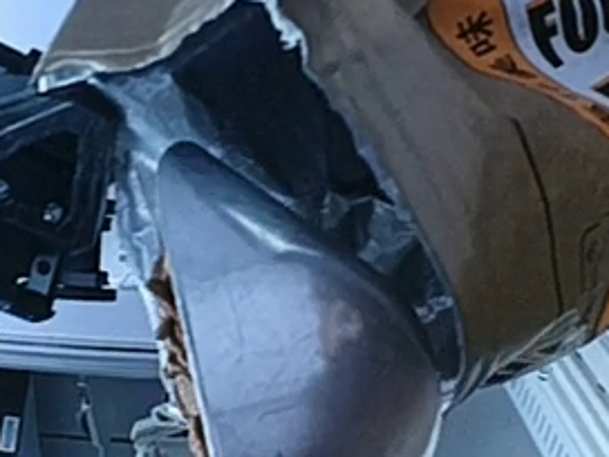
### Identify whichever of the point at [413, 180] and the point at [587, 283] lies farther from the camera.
The point at [587, 283].

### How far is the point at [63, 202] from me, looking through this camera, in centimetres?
25.8 cm.

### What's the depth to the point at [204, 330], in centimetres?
10.3 cm.

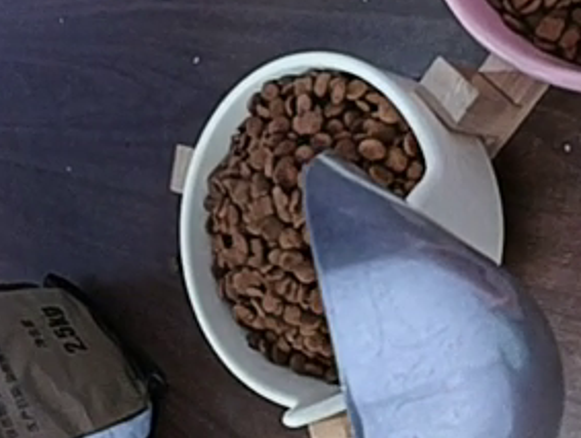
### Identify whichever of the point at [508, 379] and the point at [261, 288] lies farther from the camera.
The point at [261, 288].

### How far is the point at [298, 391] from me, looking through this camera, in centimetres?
25.0 cm.

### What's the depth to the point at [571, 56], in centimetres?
19.5 cm.

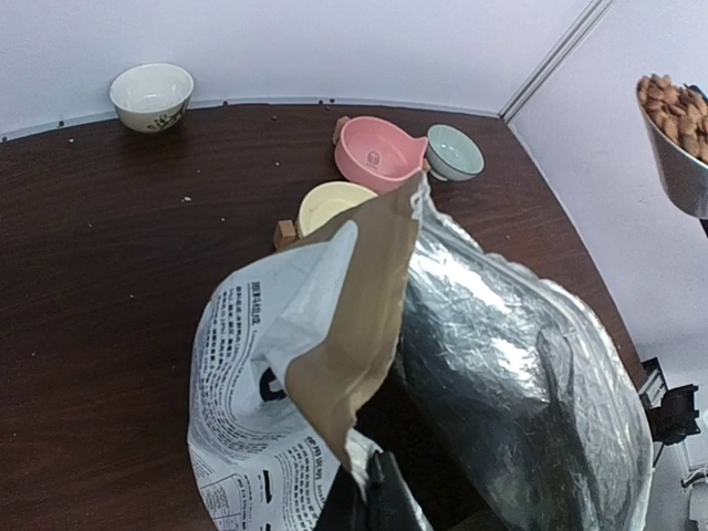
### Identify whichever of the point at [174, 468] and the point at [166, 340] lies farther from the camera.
The point at [166, 340].

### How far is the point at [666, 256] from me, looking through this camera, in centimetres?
60.5 cm.

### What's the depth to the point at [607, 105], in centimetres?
64.1 cm.

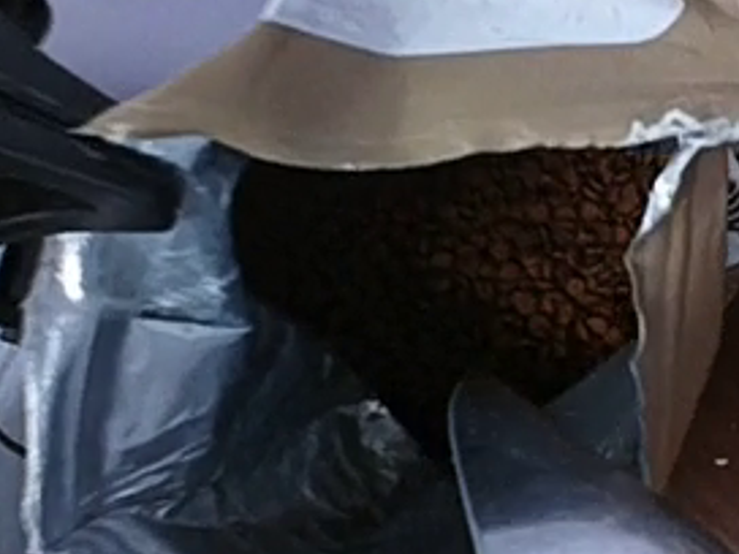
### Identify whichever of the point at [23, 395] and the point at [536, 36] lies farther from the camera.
The point at [23, 395].

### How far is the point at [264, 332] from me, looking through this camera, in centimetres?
22.7 cm.

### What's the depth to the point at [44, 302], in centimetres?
19.7 cm.

